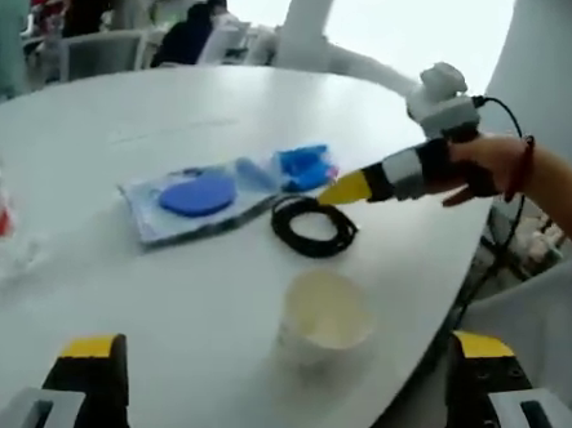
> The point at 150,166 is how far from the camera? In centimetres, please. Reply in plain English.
The point at 150,166 has a depth from the camera of 39.4cm.
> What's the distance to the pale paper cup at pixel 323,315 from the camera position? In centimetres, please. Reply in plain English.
Along the camera's viewing axis, the pale paper cup at pixel 323,315 is 20.5cm out.
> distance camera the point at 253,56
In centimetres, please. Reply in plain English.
From the lens, the point at 253,56 is about 228.0cm away.
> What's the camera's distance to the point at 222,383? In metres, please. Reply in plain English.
The z-distance from the camera to the point at 222,383 is 0.191m.
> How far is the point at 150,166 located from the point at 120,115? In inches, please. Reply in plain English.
A straight line from the point at 150,166 to the point at 120,115 would be 10.1in long.
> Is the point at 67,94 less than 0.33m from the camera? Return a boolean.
False
